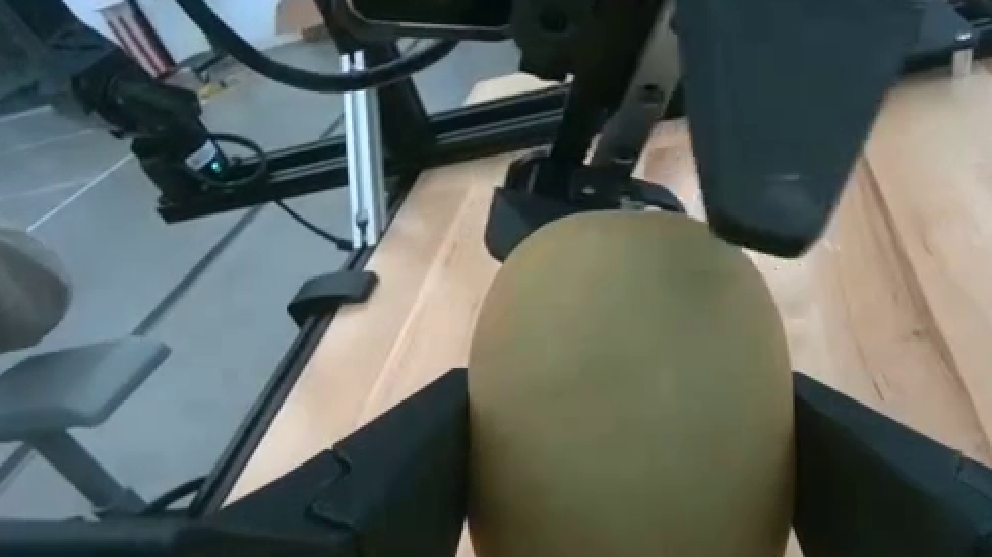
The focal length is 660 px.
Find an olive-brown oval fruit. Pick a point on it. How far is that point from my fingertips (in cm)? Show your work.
Where the fingertips would meet: at (639, 394), depth ≈ 10.9 cm
Olive-brown oval fruit: at (631, 370), depth ≈ 7.8 cm
Forward = object depth − fingertip depth = 7.8 − 10.9 = -3.1 cm
Right of the fingertips ≈ -0.4 cm
Down from the fingertips ≈ -0.8 cm
Straight-line distance = √(forward² + right² + down²) = √((-3.1)² + (-0.4)² + (-0.8)²) = 3.2 cm
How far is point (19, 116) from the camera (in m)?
4.27
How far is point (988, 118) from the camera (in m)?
0.39
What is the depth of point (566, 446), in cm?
7.9
